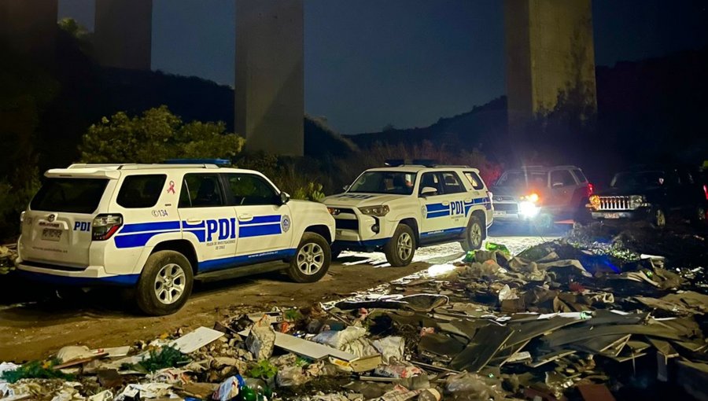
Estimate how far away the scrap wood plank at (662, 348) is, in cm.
518.0
